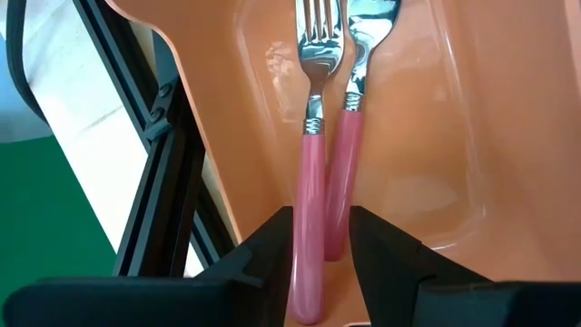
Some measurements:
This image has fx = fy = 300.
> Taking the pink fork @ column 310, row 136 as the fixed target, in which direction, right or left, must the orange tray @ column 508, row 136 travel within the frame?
left
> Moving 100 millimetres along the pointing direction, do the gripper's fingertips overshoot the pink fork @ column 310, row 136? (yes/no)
yes
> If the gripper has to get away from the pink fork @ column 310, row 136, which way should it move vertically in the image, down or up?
down
